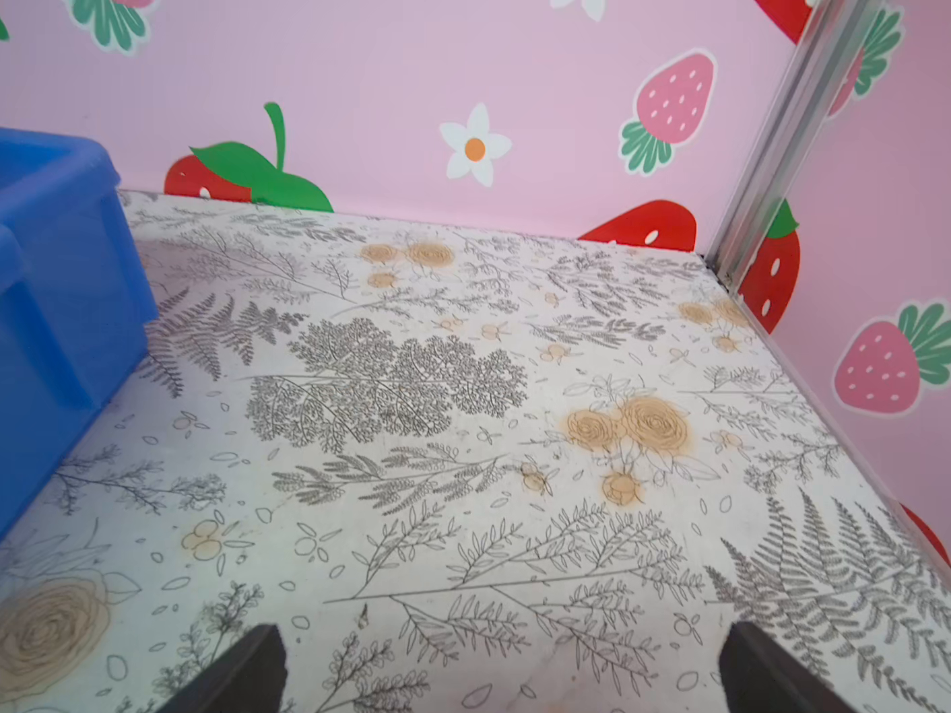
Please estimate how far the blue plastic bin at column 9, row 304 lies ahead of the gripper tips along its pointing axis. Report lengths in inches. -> Roughly 3.6 in.
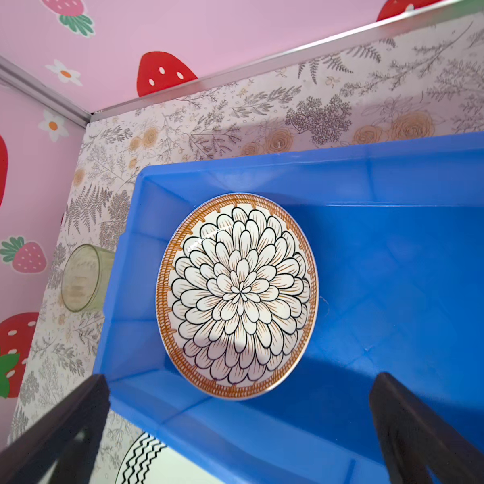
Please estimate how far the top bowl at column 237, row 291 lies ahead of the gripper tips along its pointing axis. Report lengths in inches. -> Roughly 7.5 in.
